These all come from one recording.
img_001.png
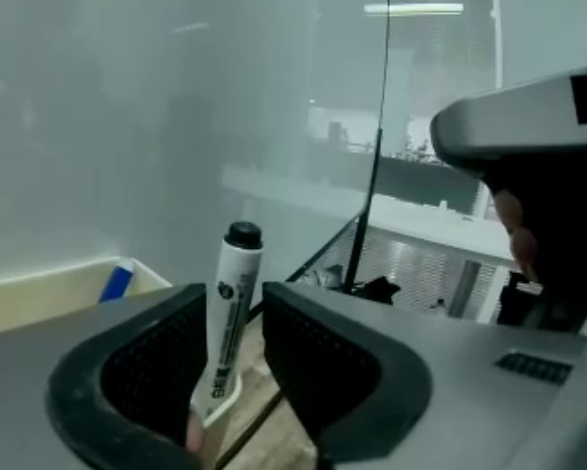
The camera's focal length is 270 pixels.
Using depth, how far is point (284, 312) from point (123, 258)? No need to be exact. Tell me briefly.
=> That's roughly 0.11 metres.
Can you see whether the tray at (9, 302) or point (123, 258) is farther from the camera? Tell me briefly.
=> Looks like point (123, 258).
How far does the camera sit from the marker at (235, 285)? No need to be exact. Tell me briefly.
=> 0.11 metres or so.
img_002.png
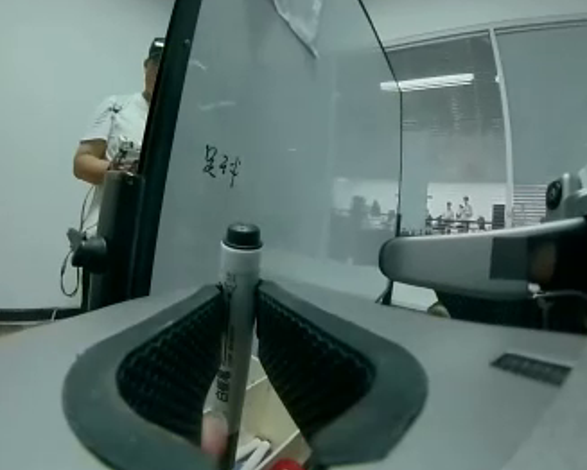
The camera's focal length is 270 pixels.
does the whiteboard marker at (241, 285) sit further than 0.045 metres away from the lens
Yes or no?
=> yes
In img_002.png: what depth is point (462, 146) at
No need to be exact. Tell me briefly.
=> The camera is 1.66 metres from point (462, 146).
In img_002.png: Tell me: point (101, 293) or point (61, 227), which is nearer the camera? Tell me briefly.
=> Point (101, 293) is in front.
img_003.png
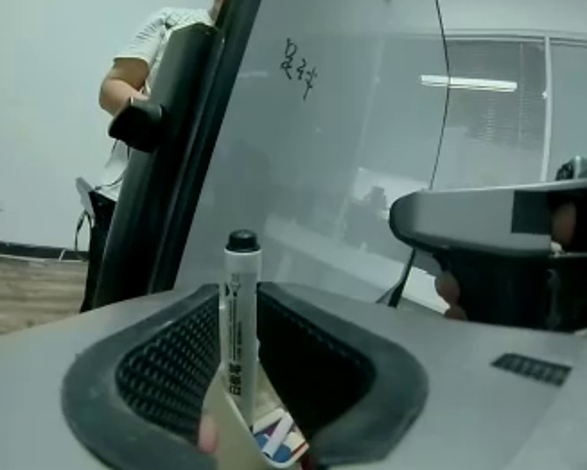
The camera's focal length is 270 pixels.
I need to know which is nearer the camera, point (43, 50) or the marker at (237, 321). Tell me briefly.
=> The marker at (237, 321) is nearer.
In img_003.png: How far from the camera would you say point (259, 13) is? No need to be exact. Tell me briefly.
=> 0.12 metres, roughly.
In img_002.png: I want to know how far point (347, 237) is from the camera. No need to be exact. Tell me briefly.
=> It's 0.60 metres away.
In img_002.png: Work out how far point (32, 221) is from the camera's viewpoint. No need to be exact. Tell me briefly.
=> It's about 1.36 metres away.
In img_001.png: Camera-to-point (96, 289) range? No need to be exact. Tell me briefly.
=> The camera is 0.14 metres from point (96, 289).
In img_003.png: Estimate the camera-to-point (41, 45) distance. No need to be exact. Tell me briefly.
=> The depth is 0.95 metres.
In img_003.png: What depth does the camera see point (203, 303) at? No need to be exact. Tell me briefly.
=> I'd say 0.10 metres.
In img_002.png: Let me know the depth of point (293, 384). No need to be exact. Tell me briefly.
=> The depth is 0.10 metres.
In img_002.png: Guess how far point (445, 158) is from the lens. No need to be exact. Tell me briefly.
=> Close to 1.72 metres.
